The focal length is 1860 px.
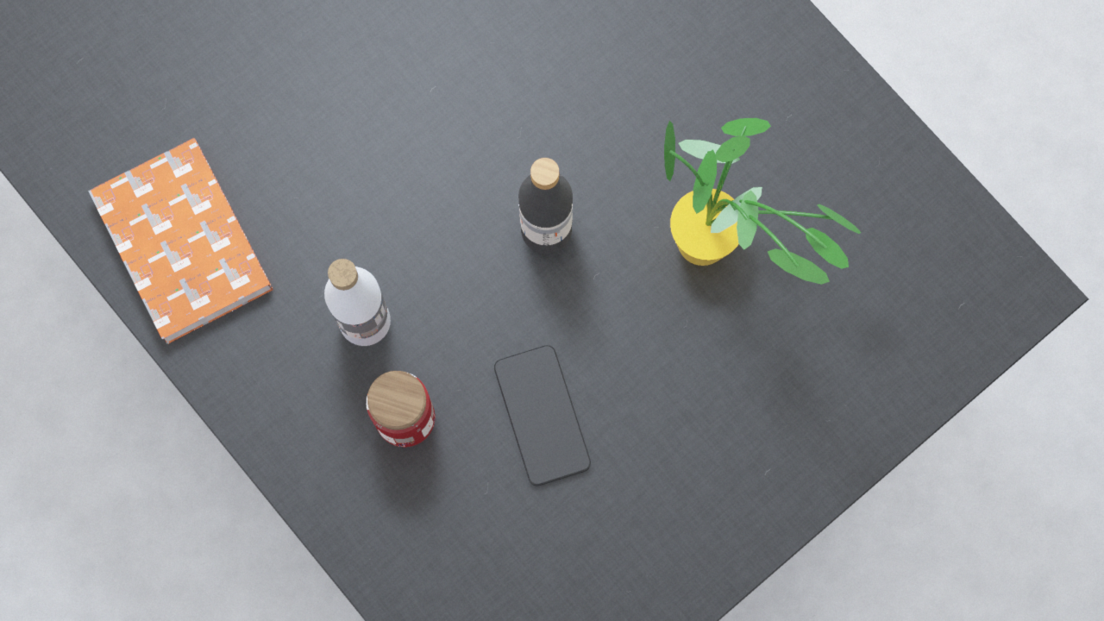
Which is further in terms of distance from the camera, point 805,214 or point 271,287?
point 271,287

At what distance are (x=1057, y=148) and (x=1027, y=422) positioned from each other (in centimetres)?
45.4

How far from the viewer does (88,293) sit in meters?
2.97

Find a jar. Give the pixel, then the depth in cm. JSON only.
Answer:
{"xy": [400, 408], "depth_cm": 202.0}

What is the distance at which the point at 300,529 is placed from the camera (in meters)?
2.12

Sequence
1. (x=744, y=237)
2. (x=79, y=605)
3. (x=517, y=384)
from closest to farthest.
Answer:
(x=744, y=237) < (x=517, y=384) < (x=79, y=605)

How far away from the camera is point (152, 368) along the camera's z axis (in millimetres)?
2940

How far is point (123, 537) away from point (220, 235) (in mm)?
886

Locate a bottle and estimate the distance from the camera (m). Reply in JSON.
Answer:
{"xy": [545, 208], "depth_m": 2.029}

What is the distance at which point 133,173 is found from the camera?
2180 millimetres

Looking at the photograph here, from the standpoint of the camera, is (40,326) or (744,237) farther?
(40,326)

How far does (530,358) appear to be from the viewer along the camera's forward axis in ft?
7.05

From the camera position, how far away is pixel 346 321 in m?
2.04

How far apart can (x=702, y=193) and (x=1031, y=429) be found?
1135mm

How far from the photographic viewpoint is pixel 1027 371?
9.625ft

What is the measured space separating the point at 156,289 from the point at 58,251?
90.1 centimetres

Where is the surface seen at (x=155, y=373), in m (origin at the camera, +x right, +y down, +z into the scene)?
(-0.625, 0.100, 2.938)

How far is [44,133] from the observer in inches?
87.47

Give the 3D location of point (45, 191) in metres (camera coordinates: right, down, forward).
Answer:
(-0.600, -0.141, 2.206)
